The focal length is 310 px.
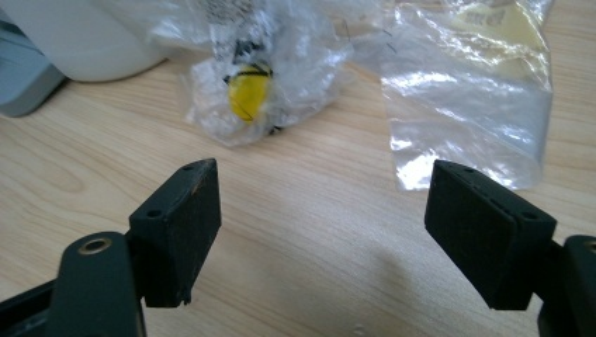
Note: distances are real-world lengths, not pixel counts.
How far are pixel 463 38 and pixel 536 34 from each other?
3.9 cm

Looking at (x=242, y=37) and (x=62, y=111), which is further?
(x=62, y=111)

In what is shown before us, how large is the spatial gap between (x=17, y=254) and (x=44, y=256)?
0.037 ft

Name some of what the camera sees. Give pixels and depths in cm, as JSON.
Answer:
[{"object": "flatter bag", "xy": [471, 98], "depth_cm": 16.0}]

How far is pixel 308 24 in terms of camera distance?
0.465 feet

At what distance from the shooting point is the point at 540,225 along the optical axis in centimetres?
6.3

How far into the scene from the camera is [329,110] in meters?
0.163

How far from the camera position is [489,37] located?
0.602 feet

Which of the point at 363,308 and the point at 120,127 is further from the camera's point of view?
the point at 120,127

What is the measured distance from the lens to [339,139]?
0.499 feet

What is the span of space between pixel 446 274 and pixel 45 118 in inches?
8.38

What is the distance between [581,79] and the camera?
170 millimetres

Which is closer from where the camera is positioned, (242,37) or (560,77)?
(242,37)

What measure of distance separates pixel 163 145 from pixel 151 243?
0.322ft

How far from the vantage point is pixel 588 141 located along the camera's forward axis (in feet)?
0.484

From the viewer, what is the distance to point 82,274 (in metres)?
0.054

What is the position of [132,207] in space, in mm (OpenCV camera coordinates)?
(-73, 17, 136)

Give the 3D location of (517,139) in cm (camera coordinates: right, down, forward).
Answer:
(10.6, -1.4, 14.5)
